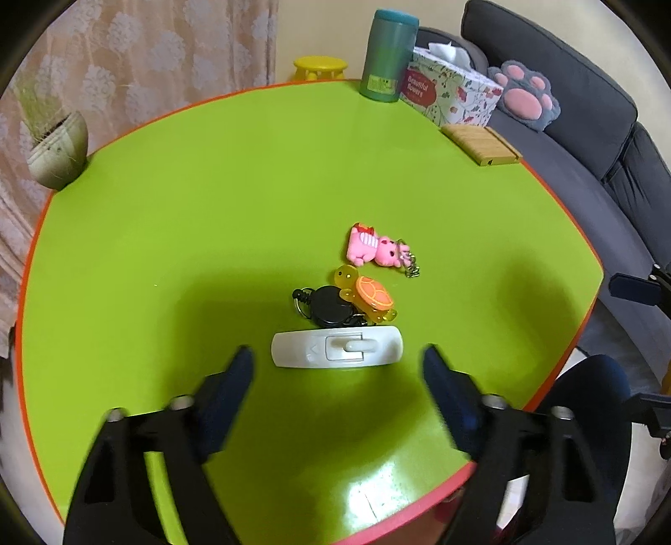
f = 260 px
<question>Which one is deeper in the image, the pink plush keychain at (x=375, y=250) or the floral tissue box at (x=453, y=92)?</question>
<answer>The floral tissue box.</answer>
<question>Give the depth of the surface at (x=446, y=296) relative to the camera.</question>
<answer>17.2 cm.</answer>
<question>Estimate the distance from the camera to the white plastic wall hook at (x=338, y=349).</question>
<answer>13.9 cm.</answer>
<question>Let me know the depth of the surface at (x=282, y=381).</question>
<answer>13.3 cm.</answer>
